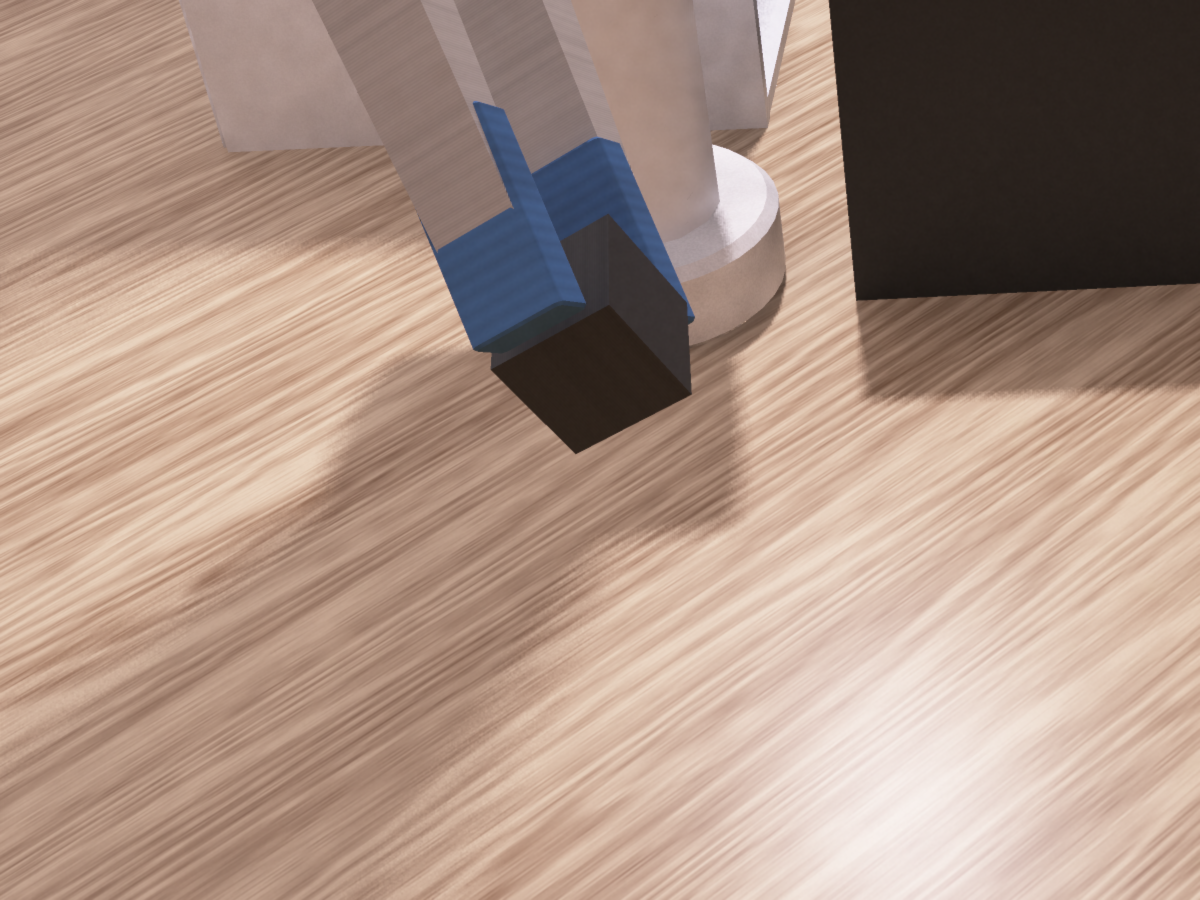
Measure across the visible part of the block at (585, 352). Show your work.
True size ~ 3.2 cm
Edge pixels: (526, 405), (667, 281)
Apparent size = sqrt((667 - 526)**2 + (405 - 281)**2) = 188 px
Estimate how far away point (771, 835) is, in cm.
54.6
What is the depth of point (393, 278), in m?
0.80
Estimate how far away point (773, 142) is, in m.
0.83
